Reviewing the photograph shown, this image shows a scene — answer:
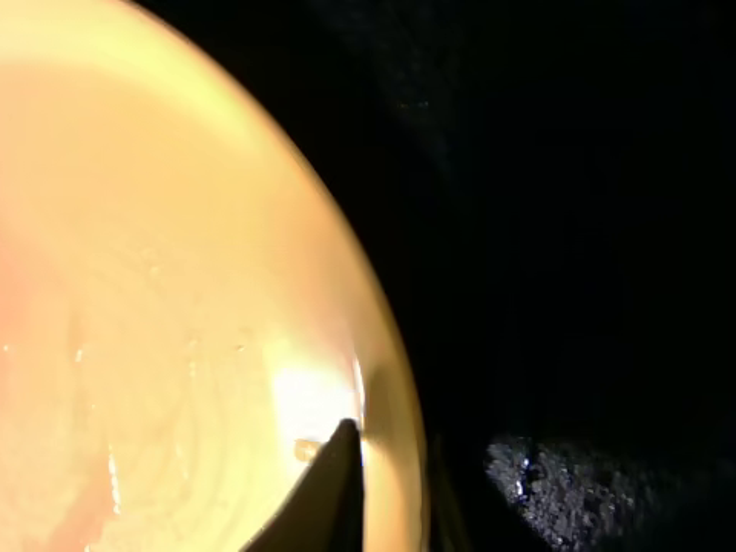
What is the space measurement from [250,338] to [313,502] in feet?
0.159

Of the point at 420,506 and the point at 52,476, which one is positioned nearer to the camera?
the point at 420,506

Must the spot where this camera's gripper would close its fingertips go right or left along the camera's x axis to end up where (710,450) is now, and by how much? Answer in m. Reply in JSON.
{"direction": "right", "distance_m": 0.060}

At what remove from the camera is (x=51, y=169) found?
111 mm

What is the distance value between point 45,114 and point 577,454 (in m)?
0.132

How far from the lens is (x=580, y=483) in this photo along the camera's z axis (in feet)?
0.314

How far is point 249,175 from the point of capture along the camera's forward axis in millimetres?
99

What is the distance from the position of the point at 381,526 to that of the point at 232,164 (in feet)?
0.264

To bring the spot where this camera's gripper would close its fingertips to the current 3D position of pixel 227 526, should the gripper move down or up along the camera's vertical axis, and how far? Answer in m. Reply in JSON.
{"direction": "down", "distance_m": 0.024}

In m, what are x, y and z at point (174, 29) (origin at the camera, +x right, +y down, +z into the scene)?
(-0.039, -0.049, 0.099)

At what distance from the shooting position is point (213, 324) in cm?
10.8

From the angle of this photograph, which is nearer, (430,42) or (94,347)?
(430,42)

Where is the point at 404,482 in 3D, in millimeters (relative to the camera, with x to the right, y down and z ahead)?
(7, 41, 99)

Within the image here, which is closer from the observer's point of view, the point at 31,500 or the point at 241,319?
the point at 241,319

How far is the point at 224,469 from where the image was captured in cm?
11.4

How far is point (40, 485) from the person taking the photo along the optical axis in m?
0.129

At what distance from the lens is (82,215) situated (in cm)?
11.1

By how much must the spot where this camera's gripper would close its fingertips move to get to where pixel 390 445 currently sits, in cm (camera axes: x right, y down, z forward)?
(0.2, -0.1, 0.4)

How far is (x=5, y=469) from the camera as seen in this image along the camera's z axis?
0.131 m

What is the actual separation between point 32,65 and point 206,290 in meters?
0.061

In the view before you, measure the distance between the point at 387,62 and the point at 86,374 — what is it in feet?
0.323

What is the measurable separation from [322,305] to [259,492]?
0.047 metres

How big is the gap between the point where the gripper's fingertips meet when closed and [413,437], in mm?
7

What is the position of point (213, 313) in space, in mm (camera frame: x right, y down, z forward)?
(-33, 8, 107)

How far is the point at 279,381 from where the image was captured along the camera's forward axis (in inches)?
4.17
